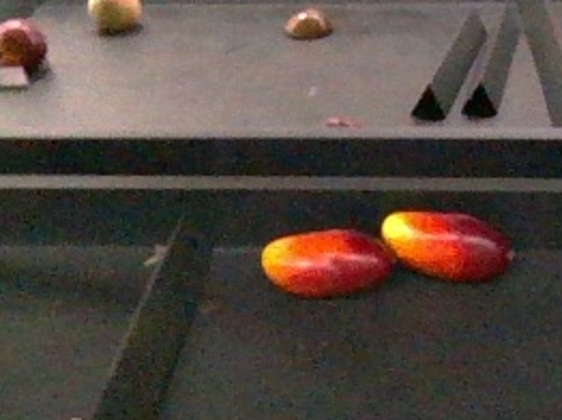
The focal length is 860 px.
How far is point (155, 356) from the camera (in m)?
0.700
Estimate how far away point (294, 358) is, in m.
0.736
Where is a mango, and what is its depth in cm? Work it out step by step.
Position in the image: (329, 262)
Endpoints: (262, 263), (393, 263)
Size in the image = 393 - 262 = 131 px
True size ~ 12.3 cm
Depth = focal length * true size / size in the image = 860 * 12.3 / 131 = 80.7 cm
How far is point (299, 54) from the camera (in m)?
1.358
